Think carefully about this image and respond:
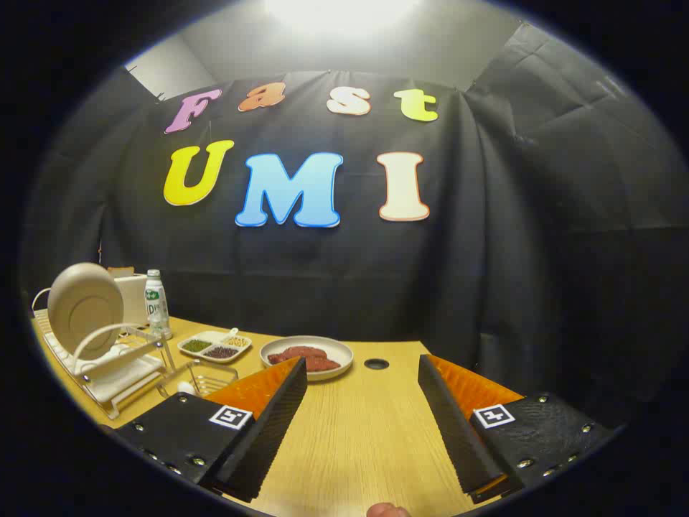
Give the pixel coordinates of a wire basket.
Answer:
(207, 377)

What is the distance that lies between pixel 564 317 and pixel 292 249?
874mm

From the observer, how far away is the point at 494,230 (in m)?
0.659

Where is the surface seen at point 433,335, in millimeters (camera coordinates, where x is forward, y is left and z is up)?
(702, -293, -294)

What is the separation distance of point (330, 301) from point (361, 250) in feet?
0.662

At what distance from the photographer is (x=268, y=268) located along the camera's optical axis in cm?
71.1

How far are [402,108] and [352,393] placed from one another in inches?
43.53

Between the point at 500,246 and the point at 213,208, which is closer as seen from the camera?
the point at 500,246

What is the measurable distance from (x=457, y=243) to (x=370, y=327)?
0.422 metres

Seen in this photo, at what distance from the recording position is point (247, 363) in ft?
1.373

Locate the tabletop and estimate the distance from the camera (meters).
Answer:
(361,438), 0.206 meters

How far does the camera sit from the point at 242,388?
93 mm

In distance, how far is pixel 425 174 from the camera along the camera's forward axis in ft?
2.422

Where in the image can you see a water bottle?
(156, 301)

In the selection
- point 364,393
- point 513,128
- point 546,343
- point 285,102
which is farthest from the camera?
point 285,102

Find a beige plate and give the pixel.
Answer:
(86, 307)

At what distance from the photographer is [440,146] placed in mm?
751

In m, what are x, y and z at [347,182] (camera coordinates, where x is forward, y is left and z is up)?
(0.735, -0.004, 0.284)

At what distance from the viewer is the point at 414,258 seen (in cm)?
71.5

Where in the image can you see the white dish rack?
(117, 366)

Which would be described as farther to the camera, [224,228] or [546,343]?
[224,228]

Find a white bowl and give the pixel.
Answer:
(308, 355)

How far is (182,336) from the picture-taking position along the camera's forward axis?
49.1 centimetres
